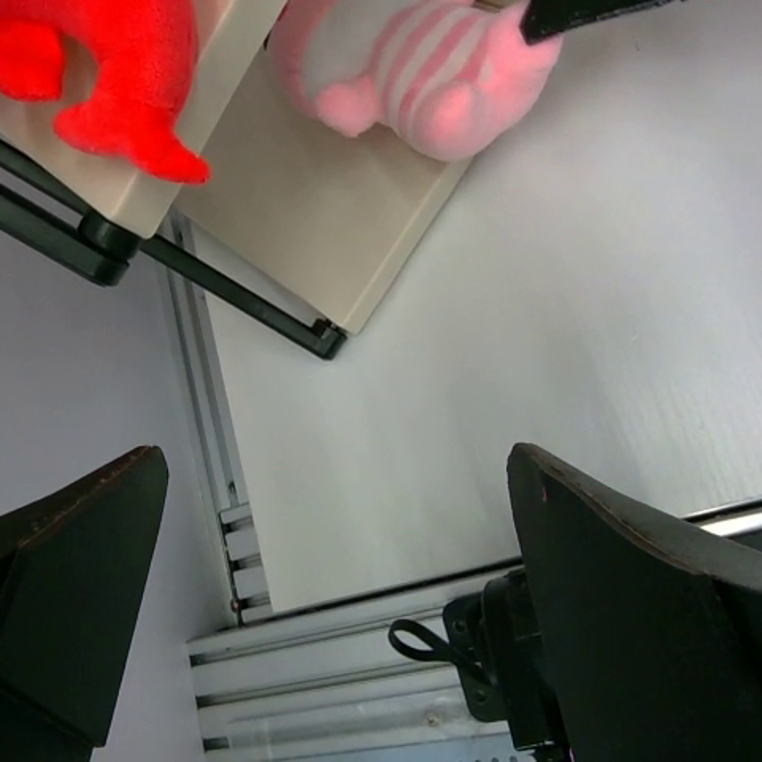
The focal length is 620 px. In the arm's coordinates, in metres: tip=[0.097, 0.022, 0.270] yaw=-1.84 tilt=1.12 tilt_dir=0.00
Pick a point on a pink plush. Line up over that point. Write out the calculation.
Pink plush: pixel (443, 72)
Where the gripper would land: (540, 481)
Offset right in the image: about -0.019 m
Offset up in the image: about 0.217 m
Image right, in the arm's axes = (cos(yaw), sin(yaw)) = (cos(-1.84), sin(-1.84)) = (-0.266, -0.964)
Image up, in the arm's axes = (-sin(yaw), cos(yaw)) = (0.964, -0.266)
Move = offset right * image right + offset up * image up = -0.019 * (-0.266, -0.964) + 0.217 * (0.964, -0.266) = (0.214, -0.039) m
Goal = tip + move = (0.097, 0.022) + (0.214, -0.039) = (0.311, -0.017) m
Length of the move = sqrt(0.214^2 + (-0.039)^2) = 0.218 m
Lined up before the move (within 0.02 m)? 0.218 >= 0.02, so no
